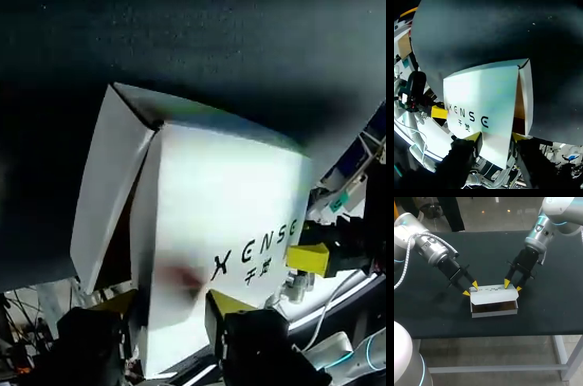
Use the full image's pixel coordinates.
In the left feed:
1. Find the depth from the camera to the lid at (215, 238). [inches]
Somewhere near 4.6 in.
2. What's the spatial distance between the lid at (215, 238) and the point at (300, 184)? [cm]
Around 11.9 cm, point to point.
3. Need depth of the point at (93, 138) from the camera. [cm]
Depth: 10.1 cm.
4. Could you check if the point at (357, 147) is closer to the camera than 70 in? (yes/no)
no
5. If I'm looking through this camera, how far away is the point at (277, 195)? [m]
The depth is 0.157 m.
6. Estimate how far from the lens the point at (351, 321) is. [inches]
Close to 125.2 in.
